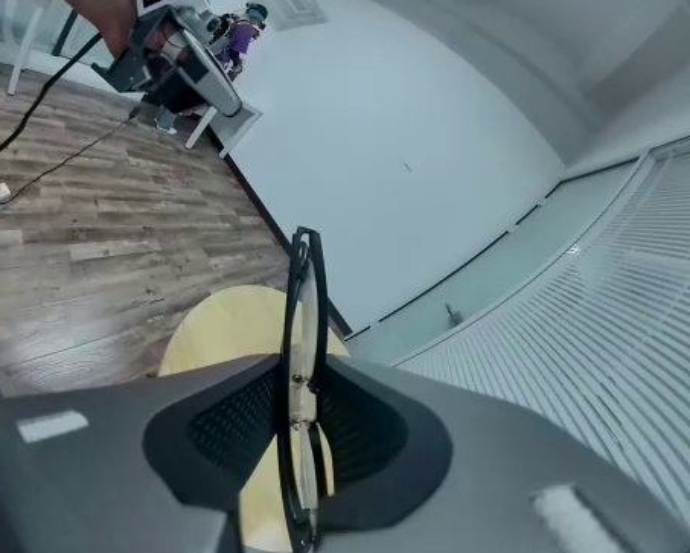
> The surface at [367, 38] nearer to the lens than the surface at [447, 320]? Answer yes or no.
no
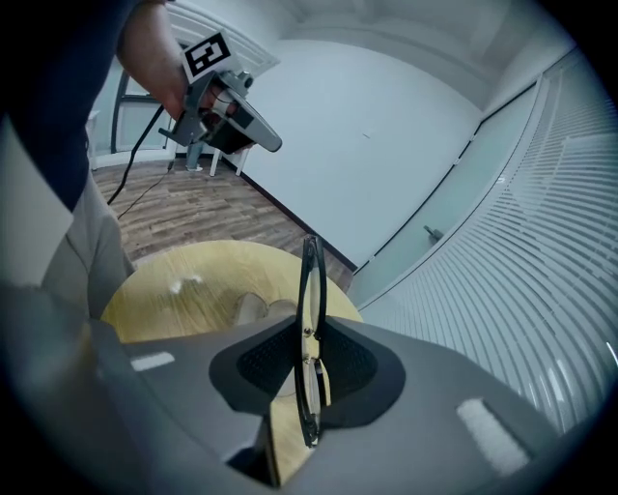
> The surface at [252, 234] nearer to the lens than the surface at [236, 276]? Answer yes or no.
no
